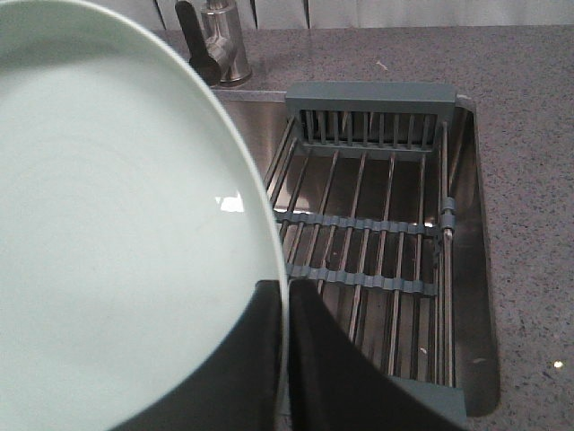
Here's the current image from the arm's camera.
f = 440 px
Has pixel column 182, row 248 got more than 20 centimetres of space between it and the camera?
No

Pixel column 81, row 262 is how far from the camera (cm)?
About 14.4 centimetres from the camera.

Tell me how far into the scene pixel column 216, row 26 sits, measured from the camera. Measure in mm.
It's 514 millimetres away.

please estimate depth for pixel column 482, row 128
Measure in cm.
I'd estimate 42.8 centimetres.

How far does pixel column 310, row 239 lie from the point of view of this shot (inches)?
Pixel column 310, row 239 sits about 16.0 inches away.

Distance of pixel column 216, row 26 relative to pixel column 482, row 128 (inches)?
12.2 inches

